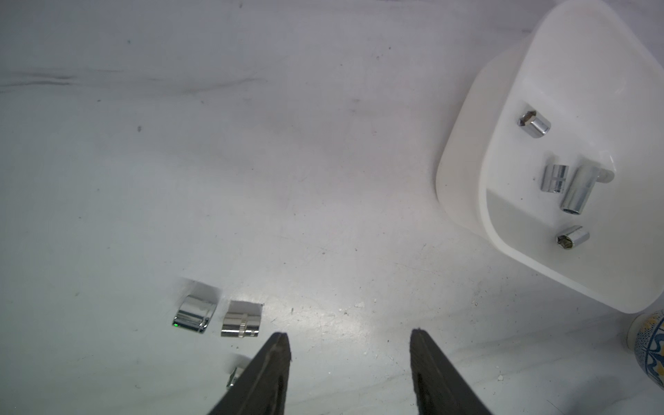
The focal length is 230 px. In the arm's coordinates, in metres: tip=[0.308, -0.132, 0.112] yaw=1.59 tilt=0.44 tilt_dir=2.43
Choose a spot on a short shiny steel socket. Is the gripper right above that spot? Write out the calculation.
Short shiny steel socket: pixel (575, 235)
Going straight down, the gripper lands at: (303, 255)
Offset right in the picture ≈ 0.282 m
Offset up in the picture ≈ 0.000 m
Picture right, in the arm's axes = (cos(yaw), sin(yaw)) = (cos(1.59), sin(1.59)) = (-0.019, 1.000)
Picture up, in the arm's axes = (-sin(yaw), cos(yaw)) = (-1.000, -0.019)
Move = offset right · picture right + offset up · picture up = 0.282 · (-0.019, 1.000) + 0.000 · (-1.000, -0.019) = (-0.005, 0.282) m
Target = tip + move = (0.308, -0.132) + (-0.005, 0.282) = (0.303, 0.150) m
Length of the move = √((-0.005)² + 0.282²) = 0.282 m
Lined up (within 0.02 m)? 0.282 ≥ 0.02, so no
